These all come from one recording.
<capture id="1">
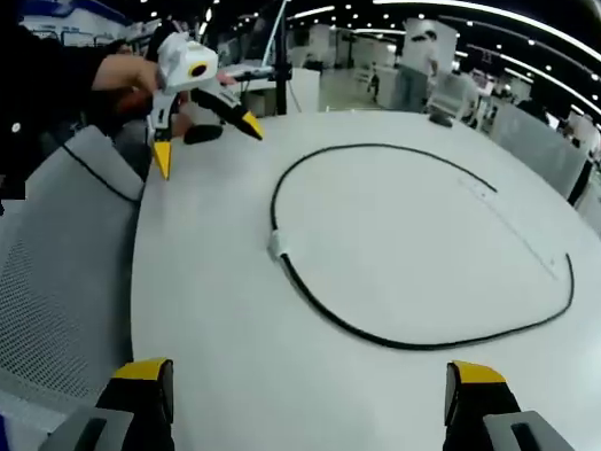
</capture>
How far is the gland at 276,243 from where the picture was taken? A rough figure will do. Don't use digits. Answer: Ten inches.
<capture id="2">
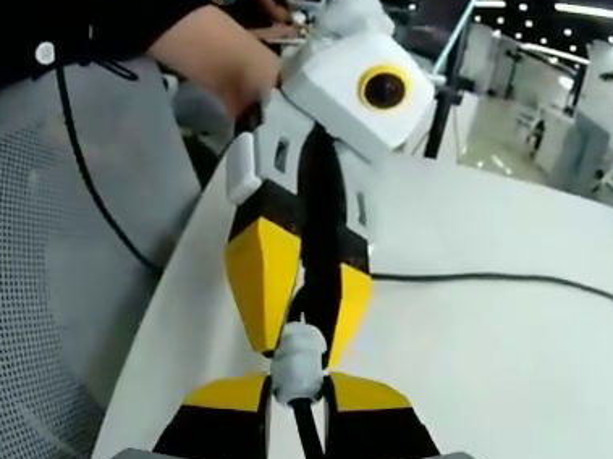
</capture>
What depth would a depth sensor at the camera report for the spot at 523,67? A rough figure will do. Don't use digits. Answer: One hundred sixty-three inches.
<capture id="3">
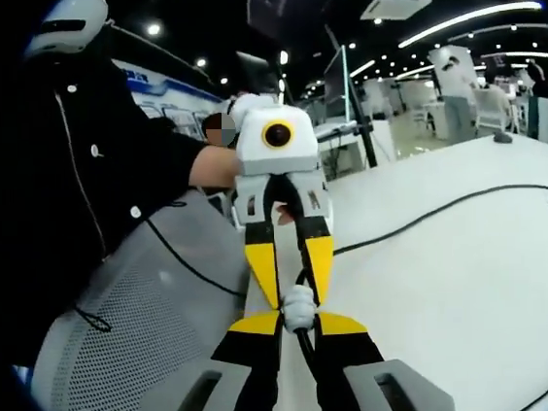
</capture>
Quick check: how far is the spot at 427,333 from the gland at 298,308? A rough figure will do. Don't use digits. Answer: Six inches.
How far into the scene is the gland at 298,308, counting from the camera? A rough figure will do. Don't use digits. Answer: Four inches.
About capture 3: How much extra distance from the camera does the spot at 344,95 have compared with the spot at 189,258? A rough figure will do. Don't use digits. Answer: Ten inches.
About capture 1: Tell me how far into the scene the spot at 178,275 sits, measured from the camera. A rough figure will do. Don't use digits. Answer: Nine inches.
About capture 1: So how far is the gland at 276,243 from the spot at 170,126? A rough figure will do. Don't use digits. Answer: Eight inches.
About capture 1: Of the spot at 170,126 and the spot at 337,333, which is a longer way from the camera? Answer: The spot at 170,126.
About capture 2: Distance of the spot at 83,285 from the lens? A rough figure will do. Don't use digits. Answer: Seven inches.
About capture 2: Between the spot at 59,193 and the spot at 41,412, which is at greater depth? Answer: The spot at 59,193.
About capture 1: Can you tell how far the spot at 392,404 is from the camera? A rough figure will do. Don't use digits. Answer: Five inches.
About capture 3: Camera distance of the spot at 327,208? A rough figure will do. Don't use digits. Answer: Seven inches.
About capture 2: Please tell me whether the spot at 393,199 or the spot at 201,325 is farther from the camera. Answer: The spot at 393,199.
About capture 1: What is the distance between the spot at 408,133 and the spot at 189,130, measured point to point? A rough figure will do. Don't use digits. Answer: Twenty-one inches.
